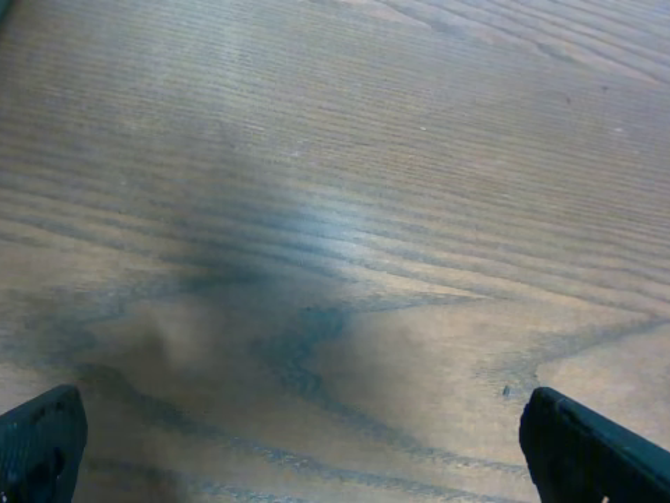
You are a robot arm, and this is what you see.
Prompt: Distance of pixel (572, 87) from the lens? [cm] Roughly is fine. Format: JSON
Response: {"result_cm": 32}

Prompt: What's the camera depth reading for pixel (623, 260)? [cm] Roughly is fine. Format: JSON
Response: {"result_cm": 27}

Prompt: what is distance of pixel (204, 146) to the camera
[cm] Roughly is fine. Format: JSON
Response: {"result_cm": 21}

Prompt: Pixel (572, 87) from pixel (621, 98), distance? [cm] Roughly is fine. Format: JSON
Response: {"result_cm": 4}

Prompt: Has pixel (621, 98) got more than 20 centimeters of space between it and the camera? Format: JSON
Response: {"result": true}

